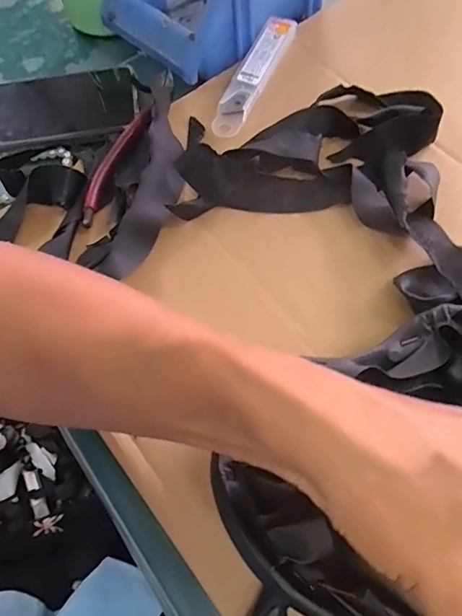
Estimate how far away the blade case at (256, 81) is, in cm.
36.8
